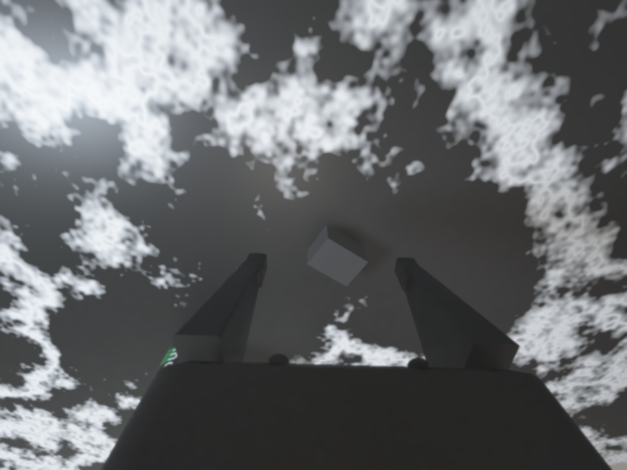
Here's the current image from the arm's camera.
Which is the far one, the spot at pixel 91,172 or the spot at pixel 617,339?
the spot at pixel 617,339
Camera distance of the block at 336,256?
204mm
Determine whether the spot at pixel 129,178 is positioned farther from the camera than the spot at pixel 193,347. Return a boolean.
true
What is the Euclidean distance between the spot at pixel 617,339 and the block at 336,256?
288mm
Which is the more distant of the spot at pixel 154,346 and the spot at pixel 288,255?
the spot at pixel 154,346
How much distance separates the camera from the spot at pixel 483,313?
255mm
